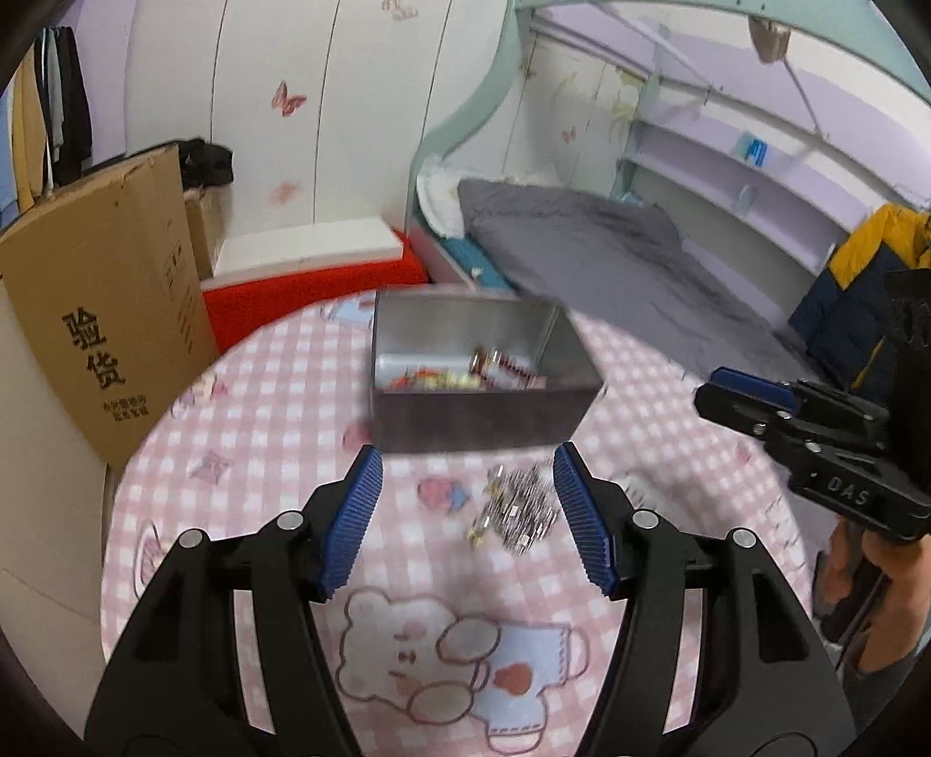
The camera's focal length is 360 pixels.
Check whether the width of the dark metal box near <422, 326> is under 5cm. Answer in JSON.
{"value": false}
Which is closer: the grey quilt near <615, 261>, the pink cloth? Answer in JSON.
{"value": "pink cloth"}
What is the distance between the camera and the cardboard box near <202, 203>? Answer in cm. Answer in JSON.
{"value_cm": 71.2}
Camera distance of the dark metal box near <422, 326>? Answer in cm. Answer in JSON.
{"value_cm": 27.0}
